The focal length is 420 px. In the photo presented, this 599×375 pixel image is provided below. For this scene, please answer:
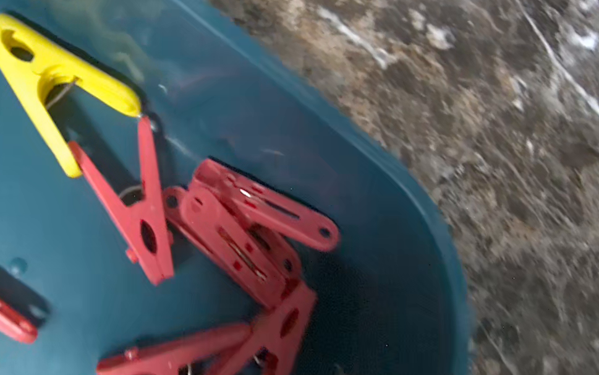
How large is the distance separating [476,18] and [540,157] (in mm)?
77

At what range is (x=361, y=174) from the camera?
0.13 meters

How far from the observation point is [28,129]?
0.434ft

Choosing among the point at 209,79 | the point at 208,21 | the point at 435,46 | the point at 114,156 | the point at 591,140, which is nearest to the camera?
the point at 208,21

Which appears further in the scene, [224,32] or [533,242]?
[533,242]

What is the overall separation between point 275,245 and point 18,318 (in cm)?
9.5

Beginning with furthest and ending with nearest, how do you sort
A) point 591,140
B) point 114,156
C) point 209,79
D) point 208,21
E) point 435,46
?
1. point 591,140
2. point 435,46
3. point 114,156
4. point 209,79
5. point 208,21

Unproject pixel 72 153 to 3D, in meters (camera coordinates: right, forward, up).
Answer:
(-0.078, 0.130, 0.011)

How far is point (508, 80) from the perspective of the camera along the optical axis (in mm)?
250

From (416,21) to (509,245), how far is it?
0.12 meters

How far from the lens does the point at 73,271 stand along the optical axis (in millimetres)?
137

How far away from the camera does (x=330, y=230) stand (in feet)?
0.52

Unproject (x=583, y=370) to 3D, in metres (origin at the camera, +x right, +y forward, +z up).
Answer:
(0.140, 0.254, -0.086)

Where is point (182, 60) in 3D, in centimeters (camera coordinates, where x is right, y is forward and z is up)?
(-3.6, 12.0, 3.6)

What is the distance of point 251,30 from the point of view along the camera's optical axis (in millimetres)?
182

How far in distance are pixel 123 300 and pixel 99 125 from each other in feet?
0.20

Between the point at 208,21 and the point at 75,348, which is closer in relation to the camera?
the point at 208,21

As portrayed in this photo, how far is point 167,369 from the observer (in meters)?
0.14

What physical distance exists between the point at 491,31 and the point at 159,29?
0.20 meters

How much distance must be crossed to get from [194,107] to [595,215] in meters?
0.24

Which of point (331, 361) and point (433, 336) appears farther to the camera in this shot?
point (331, 361)

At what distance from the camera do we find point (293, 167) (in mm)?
146

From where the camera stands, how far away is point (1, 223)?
12.7 centimetres
